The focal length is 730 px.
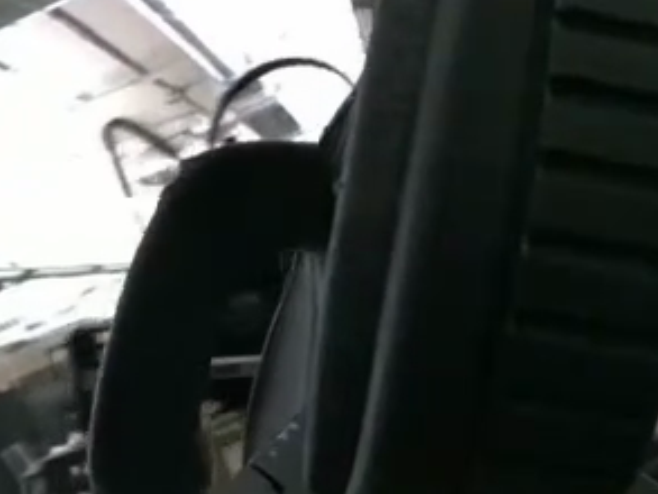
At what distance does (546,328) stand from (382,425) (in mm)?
17

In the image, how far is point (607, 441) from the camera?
0.198 feet

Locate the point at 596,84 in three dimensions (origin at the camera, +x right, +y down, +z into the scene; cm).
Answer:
(2.4, -1.4, 6.4)

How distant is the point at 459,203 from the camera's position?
64 mm

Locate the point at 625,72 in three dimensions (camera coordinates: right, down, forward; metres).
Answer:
(0.026, -0.015, 0.064)

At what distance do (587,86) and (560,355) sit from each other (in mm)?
24

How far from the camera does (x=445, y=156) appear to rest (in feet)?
0.212

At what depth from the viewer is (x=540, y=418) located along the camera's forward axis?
6.1 cm

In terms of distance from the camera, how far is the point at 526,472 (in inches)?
2.42

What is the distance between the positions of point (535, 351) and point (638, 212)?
0.59 inches

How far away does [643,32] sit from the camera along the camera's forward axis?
64mm

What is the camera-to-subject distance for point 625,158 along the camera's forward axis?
63mm

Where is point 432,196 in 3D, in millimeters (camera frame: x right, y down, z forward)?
(9, -4, 65)

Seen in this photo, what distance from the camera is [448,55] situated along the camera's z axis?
66mm

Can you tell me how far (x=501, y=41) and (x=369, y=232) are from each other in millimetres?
21

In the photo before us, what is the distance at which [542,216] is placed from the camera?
0.206ft

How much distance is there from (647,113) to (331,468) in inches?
1.71
